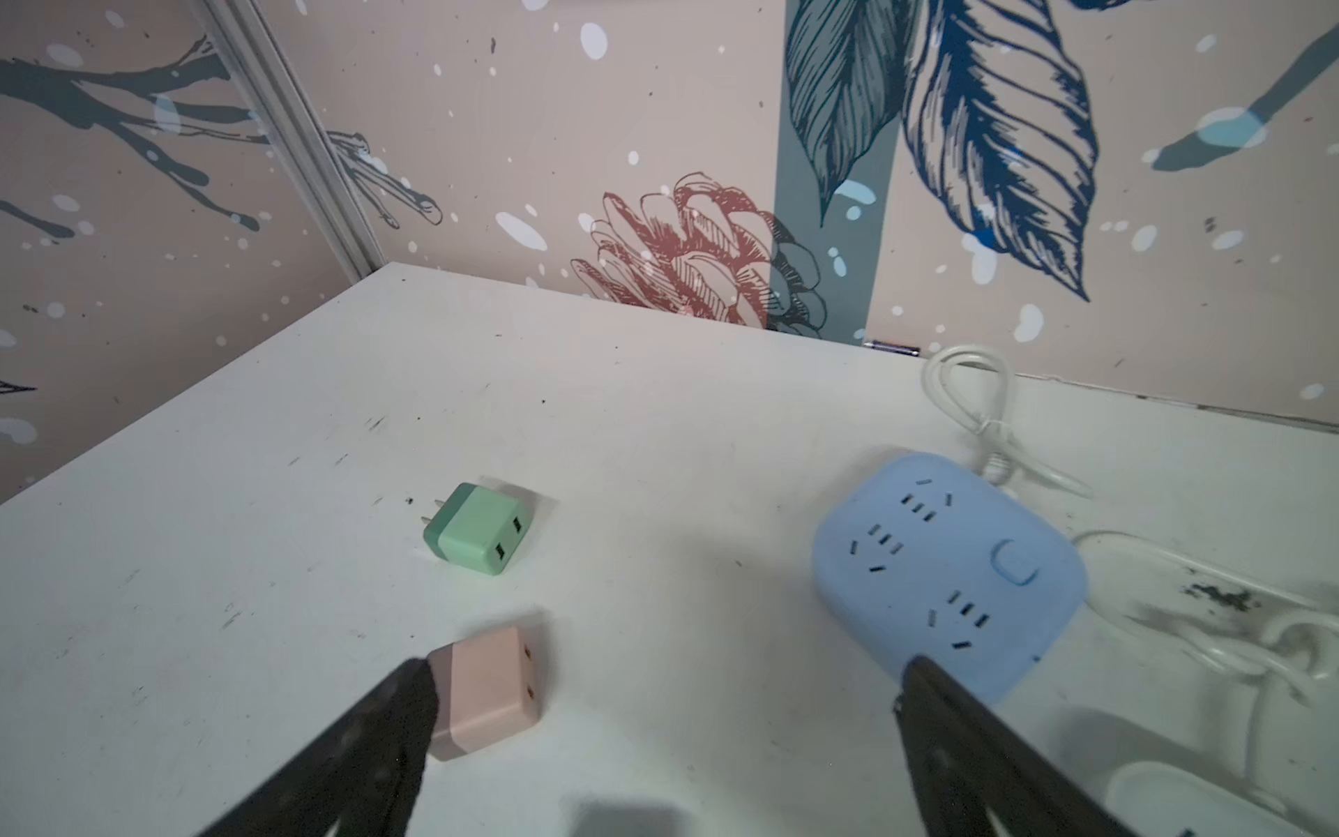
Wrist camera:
**If the green plug were shoved straight away from the blue power strip, which way would it slide in the camera's view, right or left?
[A] left [B] right**
A

**Imagine looking back at the camera from the far side of the scene. Would the blue power strip be on your left or right compared to the green plug?
[A] right [B] left**
B

**Which one would be too big for the other's tight-fitting case, the green plug or the blue power strip?
[A] the green plug [B] the blue power strip**
B

**At the same range, which of the green plug or the blue power strip would return fewer points to a depth camera?
[A] the blue power strip [B] the green plug**
B

